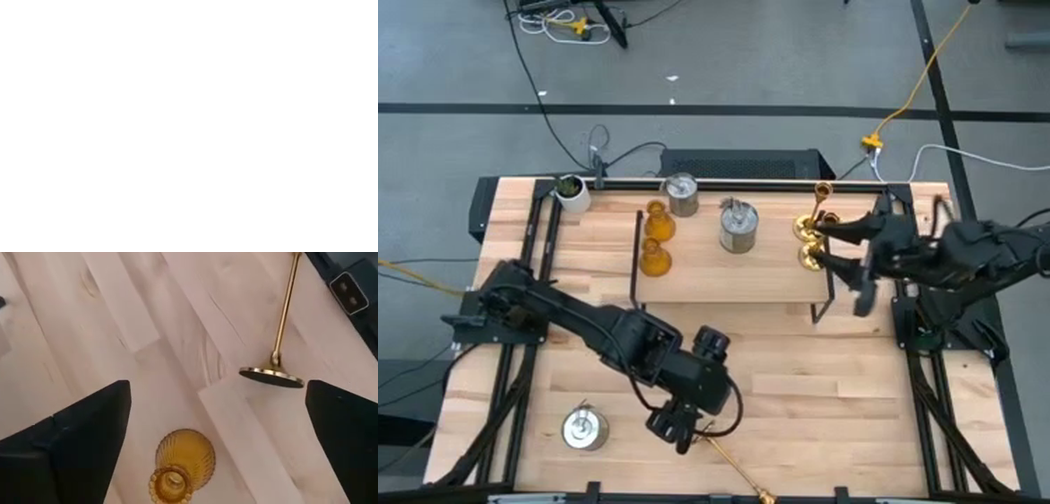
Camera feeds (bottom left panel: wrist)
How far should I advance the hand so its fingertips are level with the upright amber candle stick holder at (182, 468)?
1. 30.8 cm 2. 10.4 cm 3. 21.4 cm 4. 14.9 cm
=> 2. 10.4 cm
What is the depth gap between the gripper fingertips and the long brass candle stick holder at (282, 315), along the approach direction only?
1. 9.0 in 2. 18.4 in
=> 1. 9.0 in
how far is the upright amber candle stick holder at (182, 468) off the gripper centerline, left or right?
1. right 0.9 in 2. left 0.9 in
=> 2. left 0.9 in
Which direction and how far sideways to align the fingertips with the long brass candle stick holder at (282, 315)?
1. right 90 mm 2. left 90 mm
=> 1. right 90 mm
